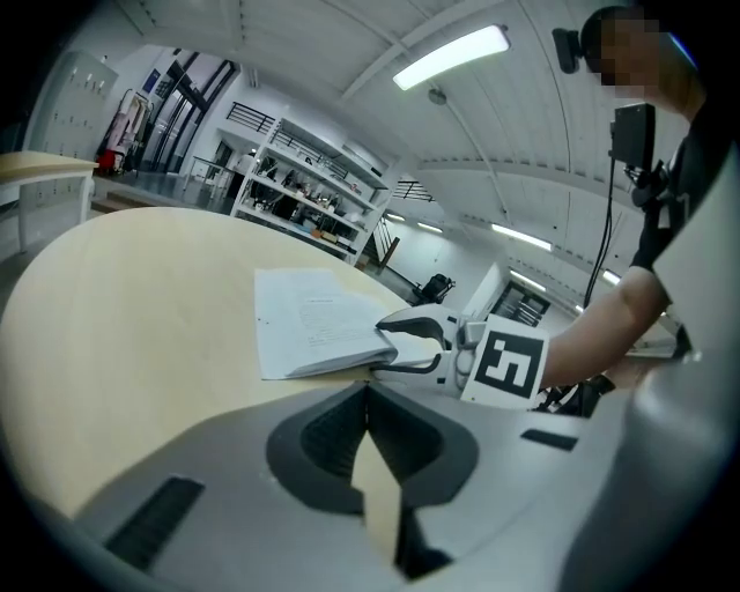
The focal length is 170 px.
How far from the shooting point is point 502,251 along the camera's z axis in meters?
4.164

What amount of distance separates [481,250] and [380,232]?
3668 millimetres

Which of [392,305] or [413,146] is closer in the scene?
[392,305]

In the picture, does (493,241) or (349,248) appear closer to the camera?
(349,248)

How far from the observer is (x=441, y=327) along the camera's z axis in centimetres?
20.9

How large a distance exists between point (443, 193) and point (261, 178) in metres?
3.723

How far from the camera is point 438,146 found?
2230mm

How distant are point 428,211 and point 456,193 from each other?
1914 millimetres

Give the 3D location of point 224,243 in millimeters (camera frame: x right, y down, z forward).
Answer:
(-373, -135, 364)

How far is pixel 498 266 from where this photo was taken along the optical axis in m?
4.475

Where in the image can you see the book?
(306, 330)

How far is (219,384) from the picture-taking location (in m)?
0.117

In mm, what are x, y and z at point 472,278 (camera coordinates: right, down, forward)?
(2957, -515, 4625)

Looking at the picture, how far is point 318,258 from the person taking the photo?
0.707 m

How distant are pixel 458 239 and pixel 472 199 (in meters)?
1.903

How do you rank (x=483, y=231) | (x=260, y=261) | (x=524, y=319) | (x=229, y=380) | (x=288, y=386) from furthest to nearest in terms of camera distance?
(x=524, y=319), (x=483, y=231), (x=260, y=261), (x=288, y=386), (x=229, y=380)

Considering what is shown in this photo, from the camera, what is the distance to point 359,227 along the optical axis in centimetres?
267.4

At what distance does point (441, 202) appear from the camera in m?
3.793
